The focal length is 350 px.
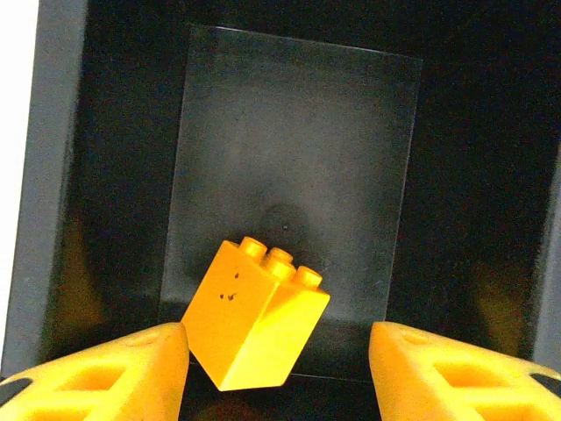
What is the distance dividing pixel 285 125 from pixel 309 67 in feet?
0.086

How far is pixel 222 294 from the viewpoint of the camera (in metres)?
0.120

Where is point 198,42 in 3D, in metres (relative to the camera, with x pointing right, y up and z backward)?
(-0.032, 0.070, -0.141)

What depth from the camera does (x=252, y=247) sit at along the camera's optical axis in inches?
4.78

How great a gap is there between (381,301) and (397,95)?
0.292 ft

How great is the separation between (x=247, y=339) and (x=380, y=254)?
0.072 metres

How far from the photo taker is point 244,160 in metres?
0.143

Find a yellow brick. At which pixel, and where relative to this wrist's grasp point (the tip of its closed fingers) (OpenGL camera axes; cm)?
(254, 316), offset (-0.7, 0.2, -1.7)

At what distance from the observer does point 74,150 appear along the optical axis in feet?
0.265

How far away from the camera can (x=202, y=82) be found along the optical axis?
0.465 ft

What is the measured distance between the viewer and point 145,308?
0.440 ft

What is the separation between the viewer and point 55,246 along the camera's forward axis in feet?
0.264

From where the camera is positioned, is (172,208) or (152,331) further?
(172,208)

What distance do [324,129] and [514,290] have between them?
88 mm

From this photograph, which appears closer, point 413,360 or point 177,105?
point 413,360

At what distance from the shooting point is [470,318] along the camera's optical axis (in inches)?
4.05

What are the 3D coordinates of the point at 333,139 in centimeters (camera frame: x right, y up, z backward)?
(2.4, 3.0, -14.4)
